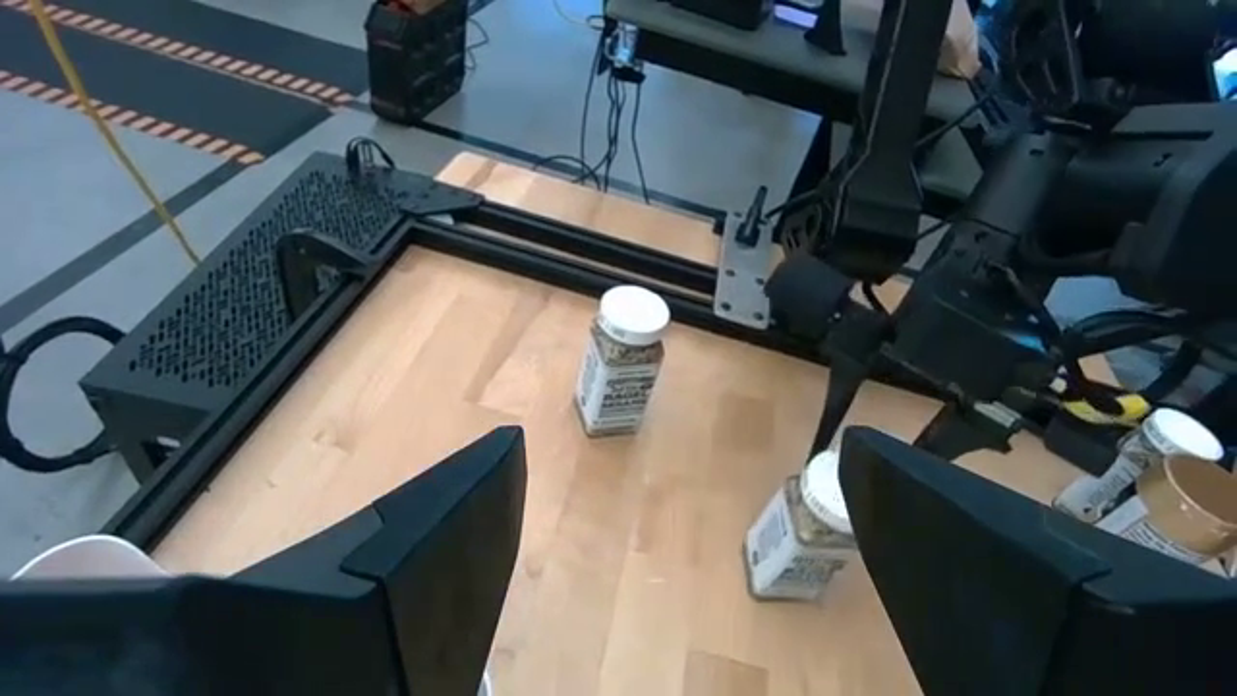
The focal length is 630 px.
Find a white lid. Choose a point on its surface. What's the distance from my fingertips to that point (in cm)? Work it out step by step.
Where the fingertips would meet: pixel (681, 464), depth ≈ 11.0 cm
White lid: pixel (632, 318), depth ≈ 39.6 cm
Forward = object depth - fingertip depth = 39.6 - 11.0 = 28.6 cm
Right of the fingertips ≈ -0.4 cm
Down from the fingertips ≈ -4.2 cm
Distance = √(forward² + right² + down²) = √(28.6² + (-0.4)² + (-4.2)²) = 28.9 cm
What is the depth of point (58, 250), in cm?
154.6
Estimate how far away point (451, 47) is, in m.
2.34
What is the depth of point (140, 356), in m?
0.74
